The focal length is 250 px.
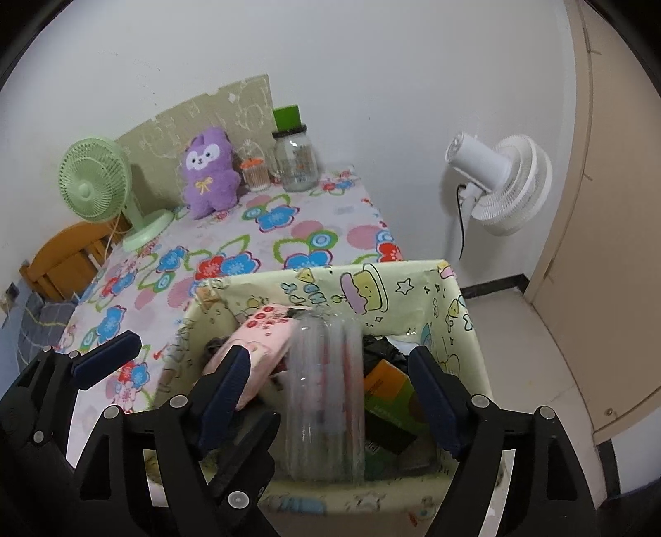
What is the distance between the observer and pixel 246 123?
1.689 ft

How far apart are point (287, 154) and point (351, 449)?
49.9 cm

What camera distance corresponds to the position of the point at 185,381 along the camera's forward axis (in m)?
0.147

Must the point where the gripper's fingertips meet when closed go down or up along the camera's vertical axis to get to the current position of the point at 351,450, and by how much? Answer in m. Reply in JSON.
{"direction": "down", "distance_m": 0.052}

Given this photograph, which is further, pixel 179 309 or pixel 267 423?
pixel 179 309

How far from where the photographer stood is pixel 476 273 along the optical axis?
1.003 m

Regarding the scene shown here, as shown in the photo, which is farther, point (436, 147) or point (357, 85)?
point (436, 147)

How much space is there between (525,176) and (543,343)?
90.9cm

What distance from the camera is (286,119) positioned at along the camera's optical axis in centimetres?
41.7

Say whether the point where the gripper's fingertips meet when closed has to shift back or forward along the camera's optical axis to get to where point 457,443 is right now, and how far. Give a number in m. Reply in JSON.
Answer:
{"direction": "back", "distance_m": 0.071}

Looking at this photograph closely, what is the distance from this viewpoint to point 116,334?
0.302 m

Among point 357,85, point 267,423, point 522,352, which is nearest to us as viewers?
point 267,423

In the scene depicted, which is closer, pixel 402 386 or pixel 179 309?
pixel 402 386

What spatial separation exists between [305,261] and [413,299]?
192 millimetres

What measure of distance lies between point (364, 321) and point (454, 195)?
70.1 cm

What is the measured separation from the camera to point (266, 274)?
0.185 m

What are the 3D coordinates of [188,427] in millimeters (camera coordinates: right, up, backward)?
(-45, -46, -62)

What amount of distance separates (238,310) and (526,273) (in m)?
1.340

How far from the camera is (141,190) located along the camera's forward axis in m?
0.568

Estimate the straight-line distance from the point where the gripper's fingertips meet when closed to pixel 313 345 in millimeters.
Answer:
19

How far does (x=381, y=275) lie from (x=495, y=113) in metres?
0.754

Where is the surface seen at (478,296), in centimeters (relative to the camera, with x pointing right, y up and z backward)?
(74.8, -6.5, -111.7)

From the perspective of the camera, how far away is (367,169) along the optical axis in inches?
25.09

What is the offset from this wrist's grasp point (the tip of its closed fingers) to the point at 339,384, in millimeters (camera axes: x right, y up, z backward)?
(5, -19, -4)

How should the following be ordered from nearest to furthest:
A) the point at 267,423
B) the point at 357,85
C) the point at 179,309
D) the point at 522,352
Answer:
the point at 267,423 < the point at 179,309 < the point at 357,85 < the point at 522,352

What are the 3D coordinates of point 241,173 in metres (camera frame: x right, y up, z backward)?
(-0.221, 0.278, -0.578)

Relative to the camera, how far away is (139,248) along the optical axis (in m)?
0.496
